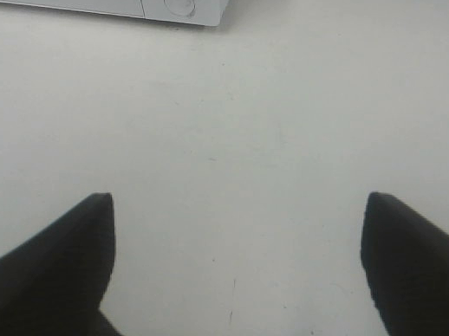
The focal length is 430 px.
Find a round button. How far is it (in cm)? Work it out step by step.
Pixel: (178, 2)
Edges: (165, 3), (194, 3)
Span in pixels = 194 − 165 = 29 px
Physical span ≈ 3.5 cm
Depth = focal length × physical span / span in pixels = 430 × 3.5 / 29 = 51.9 cm
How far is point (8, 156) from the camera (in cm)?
42.4
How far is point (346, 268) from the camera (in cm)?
35.5
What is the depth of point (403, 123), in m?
0.452
